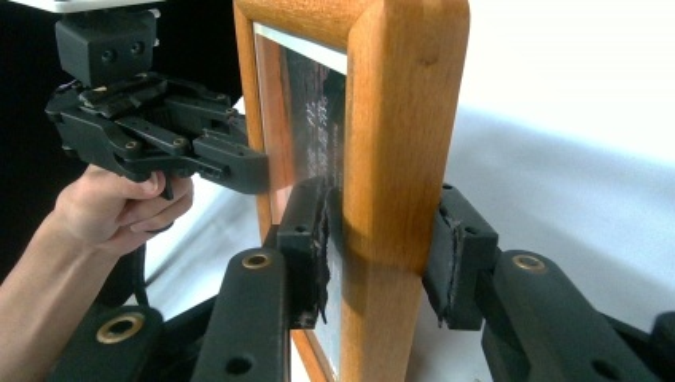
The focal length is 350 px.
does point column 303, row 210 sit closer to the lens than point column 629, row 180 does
yes
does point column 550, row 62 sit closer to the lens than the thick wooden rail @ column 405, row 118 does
no
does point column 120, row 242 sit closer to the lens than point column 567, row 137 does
no
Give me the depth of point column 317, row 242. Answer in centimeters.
8.2
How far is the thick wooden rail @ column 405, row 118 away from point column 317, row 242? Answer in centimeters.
3.5
